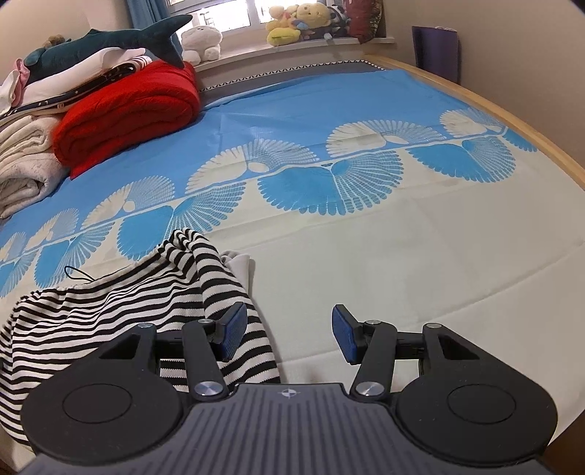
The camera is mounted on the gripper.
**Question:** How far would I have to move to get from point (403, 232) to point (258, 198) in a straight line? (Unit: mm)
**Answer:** 235 millimeters

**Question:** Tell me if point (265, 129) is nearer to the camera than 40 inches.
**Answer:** Yes

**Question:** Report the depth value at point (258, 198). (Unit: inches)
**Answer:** 17.5 inches

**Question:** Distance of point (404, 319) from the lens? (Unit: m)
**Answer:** 0.253 meters

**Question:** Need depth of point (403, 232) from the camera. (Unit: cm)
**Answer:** 33.4 centimeters

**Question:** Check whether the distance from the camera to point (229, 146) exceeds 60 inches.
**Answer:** No

